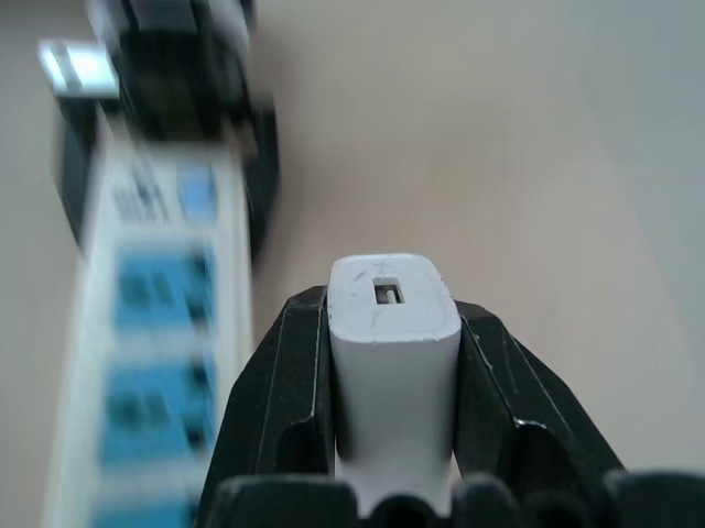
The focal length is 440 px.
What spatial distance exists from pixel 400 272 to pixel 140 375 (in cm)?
10.1

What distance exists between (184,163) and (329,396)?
5.61 inches

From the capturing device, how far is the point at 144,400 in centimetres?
13.9

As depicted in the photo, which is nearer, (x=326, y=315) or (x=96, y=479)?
(x=326, y=315)

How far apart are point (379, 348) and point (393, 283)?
0.020 meters

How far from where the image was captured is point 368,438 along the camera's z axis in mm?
76

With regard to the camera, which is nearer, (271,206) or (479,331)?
(479,331)

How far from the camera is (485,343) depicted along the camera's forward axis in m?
0.071

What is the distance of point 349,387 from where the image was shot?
0.072 m

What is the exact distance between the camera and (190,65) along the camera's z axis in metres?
0.182

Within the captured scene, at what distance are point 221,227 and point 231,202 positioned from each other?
13 mm

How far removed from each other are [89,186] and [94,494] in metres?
0.112

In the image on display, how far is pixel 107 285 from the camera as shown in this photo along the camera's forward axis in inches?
5.97

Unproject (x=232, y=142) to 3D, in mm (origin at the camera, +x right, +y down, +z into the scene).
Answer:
(-52, -55, 198)

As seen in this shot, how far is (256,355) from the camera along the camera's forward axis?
6.8 cm

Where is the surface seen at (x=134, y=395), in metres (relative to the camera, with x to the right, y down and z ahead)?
(-0.068, 0.043, 0.139)

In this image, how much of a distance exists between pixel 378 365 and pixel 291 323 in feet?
0.054

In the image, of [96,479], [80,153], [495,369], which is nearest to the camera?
[495,369]

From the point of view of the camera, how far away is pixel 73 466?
0.126 meters

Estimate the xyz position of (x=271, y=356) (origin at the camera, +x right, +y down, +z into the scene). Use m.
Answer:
(-0.012, 0.015, 0.068)

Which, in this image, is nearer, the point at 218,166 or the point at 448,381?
the point at 448,381

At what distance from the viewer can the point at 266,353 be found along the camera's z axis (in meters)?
0.069

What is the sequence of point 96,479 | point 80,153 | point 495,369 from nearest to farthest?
point 495,369, point 96,479, point 80,153
